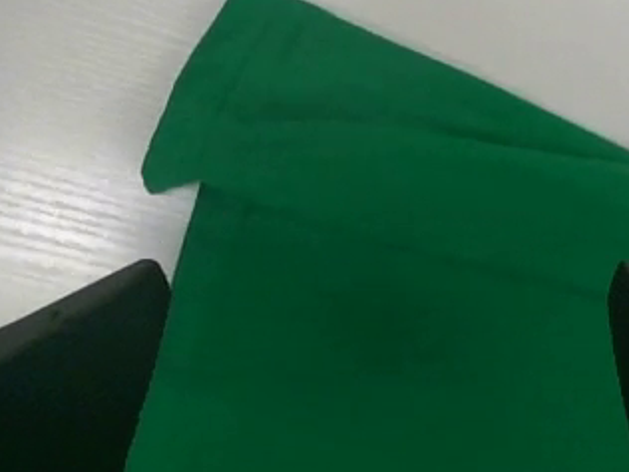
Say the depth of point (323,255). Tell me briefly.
Point (323,255) is at a depth of 33.4 centimetres.
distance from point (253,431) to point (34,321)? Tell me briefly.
The distance of point (253,431) from point (34,321) is about 22.9 centimetres.
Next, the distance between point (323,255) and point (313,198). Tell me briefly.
Between point (323,255) and point (313,198), the distance is 2.5 centimetres.
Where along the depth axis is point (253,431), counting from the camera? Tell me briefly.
The camera is separated from point (253,431) by 33.4 centimetres.
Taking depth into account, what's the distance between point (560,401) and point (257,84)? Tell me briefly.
Point (560,401) and point (257,84) are 19.4 centimetres apart.
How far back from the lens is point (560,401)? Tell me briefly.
Point (560,401) has a depth from the camera of 34.8 centimetres.
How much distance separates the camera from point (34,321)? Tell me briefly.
The camera's distance to point (34,321) comes out to 11.6 centimetres.
